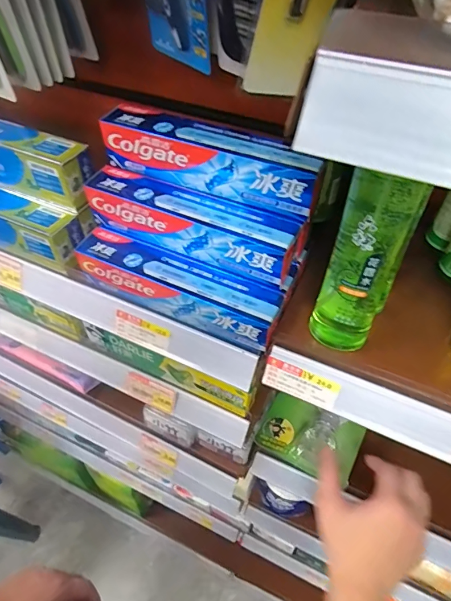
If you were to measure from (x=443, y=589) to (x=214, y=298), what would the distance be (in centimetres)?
62.4

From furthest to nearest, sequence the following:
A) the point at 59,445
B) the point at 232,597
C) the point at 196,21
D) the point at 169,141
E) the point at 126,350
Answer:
1. the point at 232,597
2. the point at 59,445
3. the point at 126,350
4. the point at 196,21
5. the point at 169,141

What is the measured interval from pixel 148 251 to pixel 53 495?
5.244 feet

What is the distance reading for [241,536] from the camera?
1.011 meters

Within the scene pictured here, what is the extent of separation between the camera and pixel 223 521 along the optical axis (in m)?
0.991

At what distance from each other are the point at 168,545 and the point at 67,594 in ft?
3.697

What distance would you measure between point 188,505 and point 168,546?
24.54 inches

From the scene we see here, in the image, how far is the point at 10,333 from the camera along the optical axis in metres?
0.613

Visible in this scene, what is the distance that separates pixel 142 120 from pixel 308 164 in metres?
0.159

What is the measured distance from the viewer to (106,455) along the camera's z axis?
1.100 m

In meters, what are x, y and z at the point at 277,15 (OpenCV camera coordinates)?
(0.037, -0.203, 0.289)

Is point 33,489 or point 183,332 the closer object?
point 183,332

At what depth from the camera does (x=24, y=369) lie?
77.4cm

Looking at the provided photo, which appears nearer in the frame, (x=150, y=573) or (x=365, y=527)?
(x=365, y=527)

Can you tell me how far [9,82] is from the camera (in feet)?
1.469

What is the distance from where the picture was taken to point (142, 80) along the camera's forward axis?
0.600 m

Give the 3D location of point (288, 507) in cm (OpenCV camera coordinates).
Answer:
(11.1, 36.5, 71.5)

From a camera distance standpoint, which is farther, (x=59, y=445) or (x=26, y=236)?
(x=59, y=445)

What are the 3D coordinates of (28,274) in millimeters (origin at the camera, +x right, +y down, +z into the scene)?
(-220, -29, 453)

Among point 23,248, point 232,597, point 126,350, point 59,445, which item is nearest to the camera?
point 23,248

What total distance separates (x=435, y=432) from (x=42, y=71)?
0.538m

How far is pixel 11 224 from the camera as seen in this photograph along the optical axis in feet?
1.346

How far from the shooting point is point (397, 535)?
14.75 inches
